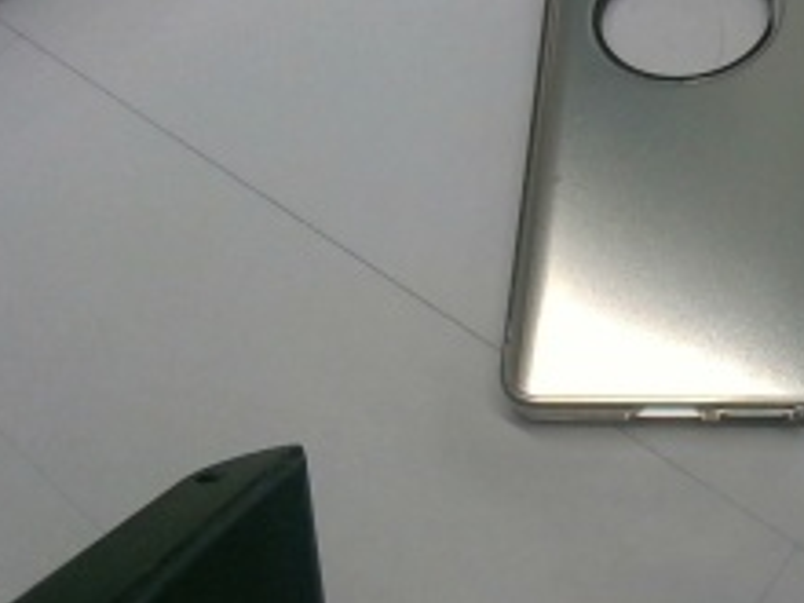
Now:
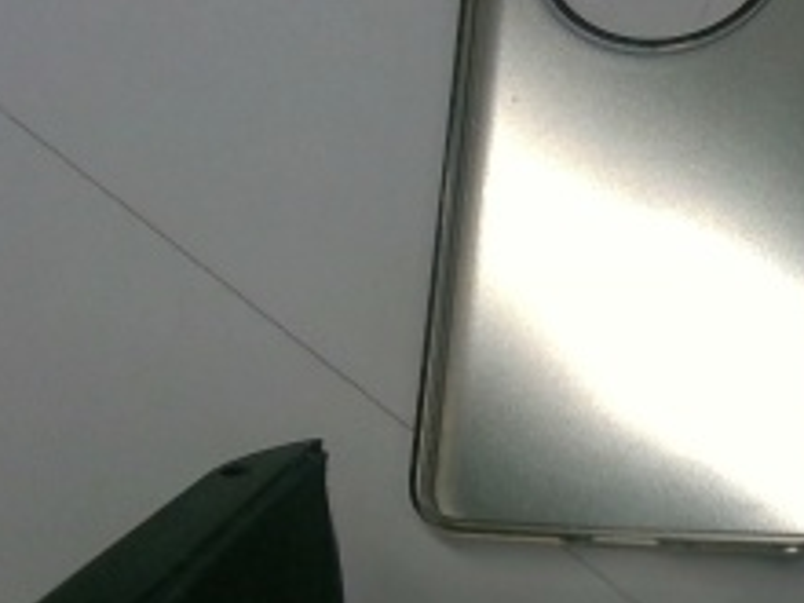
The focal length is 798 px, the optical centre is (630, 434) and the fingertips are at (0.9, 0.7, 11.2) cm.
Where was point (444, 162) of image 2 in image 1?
[525, 168]
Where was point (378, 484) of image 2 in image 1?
[468, 388]
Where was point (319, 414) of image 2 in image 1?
[420, 341]
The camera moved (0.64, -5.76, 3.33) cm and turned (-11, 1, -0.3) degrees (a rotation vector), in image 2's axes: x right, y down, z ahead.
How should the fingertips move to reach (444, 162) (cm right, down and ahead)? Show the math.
Same point in image 1: (525, 168)
Lens distortion: small
With the camera's turn undone = (525, 168) rotated by (11, -1, 0.3) degrees = (503, -18)
Shift in y = -18 - 162 = -180 px
Pixels from centre = -18 - 434 = -452 px
Depth = (focal length * move down - pixels from centre * move ahead) / shift = (798 * (-5.76) - (-452) * 3.33) / (-180) = (-4596.48 - (-1505.16)) / (-180) = -3091.32 / (-180) = 17.2 cm
Right of the camera = (x - centre x) * depth / focal length = (444 - 630) * 17.2 / 798 = -4.0 cm
Down from the camera = (y - centre y) * depth / focal length = (162 - 434) * 17.2 / 798 = -5.9 cm
From the fingertips = (right, down, depth) - fingertips = (-4.0, -5.9, 17.2) - (0.9, 0.7, 11.2) = (-4.9, -6.6, 6.0) cm
Between the fingers? no
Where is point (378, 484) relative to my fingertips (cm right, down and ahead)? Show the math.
Same point in image 1: (468, 388)
Lens distortion: small
With the camera's turn undone = (468, 388) rotated by (11, -1, 0.3) degrees = (449, 229)
Shift in y = 229 - 484 = -255 px
Pixels from centre = 229 - 434 = -205 px
Depth = (focal length * move down - pixels from centre * move ahead) / shift = (798 * (-5.76) - (-205) * 3.33) / (-255) = (-4596.48 - (-682.65)) / (-255) = -3913.83 / (-255) = 15.3 cm
Right of the camera = (x - centre x) * depth / focal length = (378 - 630) * 15.3 / 798 = -4.8 cm
Down from the camera = (y - centre y) * depth / focal length = (484 - 434) * 15.3 / 798 = 1.0 cm
From the fingertips = (right, down, depth) - fingertips = (-4.8, 1.0, 15.3) - (0.9, 0.7, 11.2) = (-5.7, 0.3, 4.1) cm
Between the fingers? no
